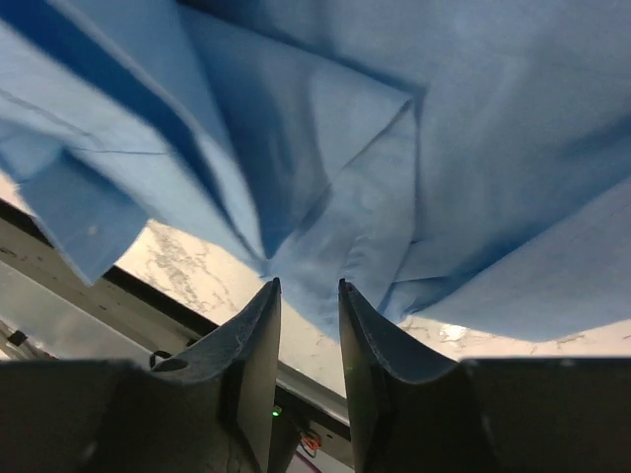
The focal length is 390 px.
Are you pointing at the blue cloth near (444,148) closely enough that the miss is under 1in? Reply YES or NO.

NO

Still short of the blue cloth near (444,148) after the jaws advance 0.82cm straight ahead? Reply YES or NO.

YES

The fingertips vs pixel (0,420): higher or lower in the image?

higher

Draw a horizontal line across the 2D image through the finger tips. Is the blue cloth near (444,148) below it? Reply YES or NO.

NO

